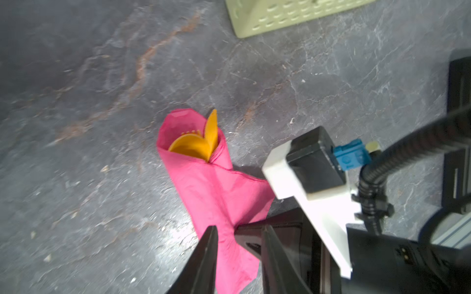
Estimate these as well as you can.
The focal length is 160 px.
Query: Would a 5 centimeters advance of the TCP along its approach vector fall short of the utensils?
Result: yes
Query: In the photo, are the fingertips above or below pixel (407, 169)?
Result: below
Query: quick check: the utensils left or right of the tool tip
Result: left
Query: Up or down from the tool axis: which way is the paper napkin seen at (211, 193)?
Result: down
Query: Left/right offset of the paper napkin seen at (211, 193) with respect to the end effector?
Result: 2.5 centimeters left
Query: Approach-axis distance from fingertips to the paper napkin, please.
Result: 6.4 centimeters
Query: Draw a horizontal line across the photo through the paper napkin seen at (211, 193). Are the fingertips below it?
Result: yes
